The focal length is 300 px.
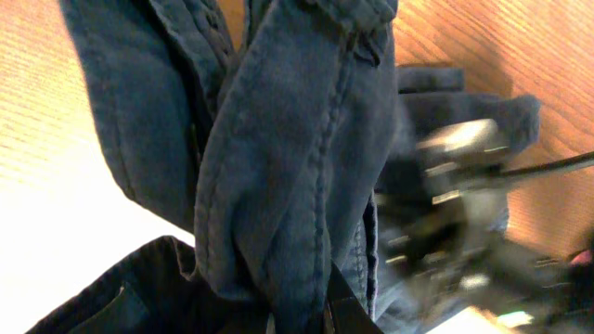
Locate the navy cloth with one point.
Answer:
(289, 159)

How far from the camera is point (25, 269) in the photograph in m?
0.230

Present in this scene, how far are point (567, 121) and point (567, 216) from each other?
0.133 m

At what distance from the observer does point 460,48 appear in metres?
0.301

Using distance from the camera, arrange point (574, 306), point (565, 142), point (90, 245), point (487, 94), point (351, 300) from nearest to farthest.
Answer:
point (351, 300) < point (574, 306) < point (90, 245) < point (487, 94) < point (565, 142)

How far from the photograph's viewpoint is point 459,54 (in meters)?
0.302

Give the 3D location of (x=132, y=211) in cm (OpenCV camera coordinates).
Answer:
(-13.6, 3.6, 24.5)

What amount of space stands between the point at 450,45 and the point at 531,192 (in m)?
0.220

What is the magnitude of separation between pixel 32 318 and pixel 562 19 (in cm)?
58.6

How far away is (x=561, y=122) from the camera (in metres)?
0.363

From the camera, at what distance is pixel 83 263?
0.241 m

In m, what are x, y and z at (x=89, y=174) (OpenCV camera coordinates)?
(-0.161, 0.006, 0.230)

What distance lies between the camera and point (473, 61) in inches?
12.16

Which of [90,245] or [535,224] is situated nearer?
[90,245]

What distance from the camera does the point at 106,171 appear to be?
233 millimetres

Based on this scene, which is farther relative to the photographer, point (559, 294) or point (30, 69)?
point (30, 69)

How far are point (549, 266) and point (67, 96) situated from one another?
0.342 m

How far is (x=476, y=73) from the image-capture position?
31.3cm
